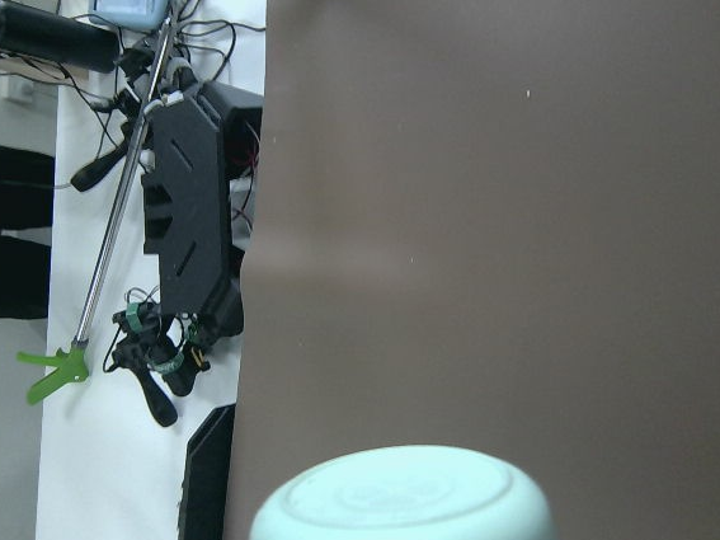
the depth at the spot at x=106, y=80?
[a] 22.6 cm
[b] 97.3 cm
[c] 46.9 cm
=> b
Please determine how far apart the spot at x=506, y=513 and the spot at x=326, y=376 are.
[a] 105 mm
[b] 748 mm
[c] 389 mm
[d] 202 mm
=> c
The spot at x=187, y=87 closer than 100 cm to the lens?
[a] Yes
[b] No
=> a
